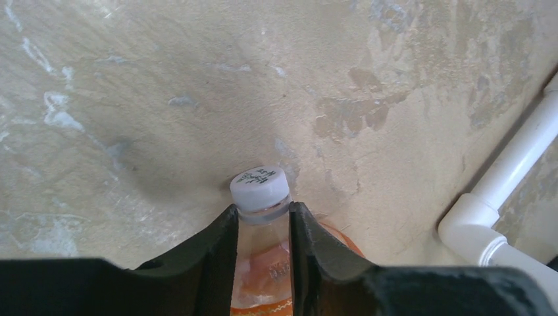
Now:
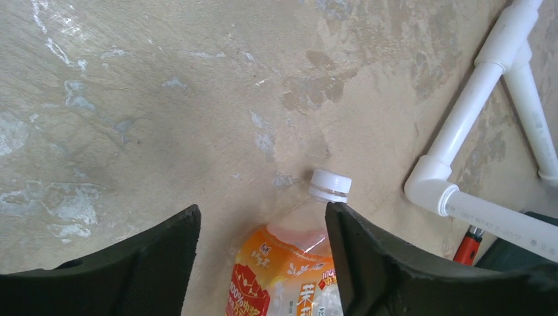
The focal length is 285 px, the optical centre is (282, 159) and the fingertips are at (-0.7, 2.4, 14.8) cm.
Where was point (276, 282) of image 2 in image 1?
out of view
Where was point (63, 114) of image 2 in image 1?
[41, 133]
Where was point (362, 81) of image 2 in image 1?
[411, 106]
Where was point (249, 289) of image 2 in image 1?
out of view
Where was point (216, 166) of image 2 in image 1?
[226, 198]
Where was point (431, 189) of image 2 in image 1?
[473, 238]
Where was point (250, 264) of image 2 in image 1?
out of view
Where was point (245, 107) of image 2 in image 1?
[268, 132]
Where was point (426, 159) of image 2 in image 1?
[469, 198]
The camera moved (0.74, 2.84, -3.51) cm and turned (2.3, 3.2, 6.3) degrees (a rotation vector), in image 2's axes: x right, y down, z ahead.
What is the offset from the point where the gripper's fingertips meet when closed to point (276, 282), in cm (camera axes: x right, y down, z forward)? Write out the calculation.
Same point in image 1: out of view, so can't triangulate
Estimated depth ≈ 18.0 cm
Right of the camera = (x - centre x) * depth / focal length = (276 - 282) * 18.0 / 285 = -0.4 cm
Down from the camera = (y - centre y) * depth / focal length = (282 - 159) * 18.0 / 285 = 7.8 cm
From the fingertips = (right, down, depth) - fingertips = (-0.4, 7.8, 18.0) - (-0.7, 2.4, 14.8) = (0.3, 5.4, 3.2) cm
Between the fingers? no
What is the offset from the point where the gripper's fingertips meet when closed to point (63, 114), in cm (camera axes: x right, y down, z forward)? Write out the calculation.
Same point in image 1: (41, 133)
Lens distortion: small
With the camera's turn undone = (41, 133) rotated by (-2.3, -3.2, -6.3) degrees = (12, 172)
Disparity in y = 172 - 114 = 58 px
Pixels from centre = 172 - 159 = 13 px
Depth = (focal length * move down - pixels from centre * move ahead) / disparity = (285 * 2.84 - 13 * (-3.51)) / 58 = (809.4 - (-45.63)) / 58 = 855.03 / 58 = 14.7 cm
Right of the camera ≈ -11.5 cm
Down from the camera ≈ -2.4 cm
From the fingertips = (right, down, depth) - fingertips = (-11.5, -2.4, 14.7) - (-0.7, 2.4, 14.8) = (-10.8, -4.8, -0.1) cm
Between the fingers? no
